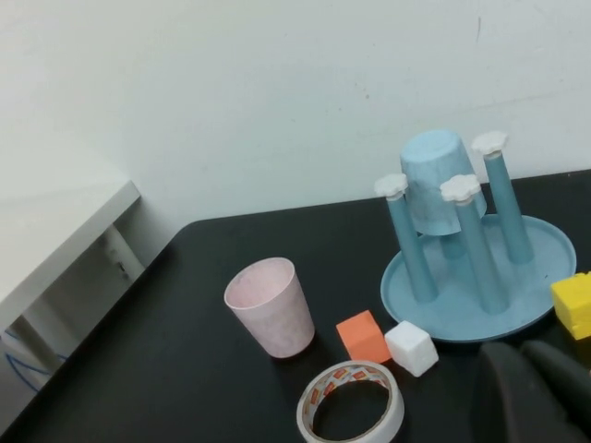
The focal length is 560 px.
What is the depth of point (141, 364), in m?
0.65
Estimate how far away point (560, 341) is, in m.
0.44
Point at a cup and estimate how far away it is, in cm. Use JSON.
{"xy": [270, 305], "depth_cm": 50.2}
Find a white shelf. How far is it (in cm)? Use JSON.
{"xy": [65, 232], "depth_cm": 90.5}
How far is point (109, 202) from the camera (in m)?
0.95
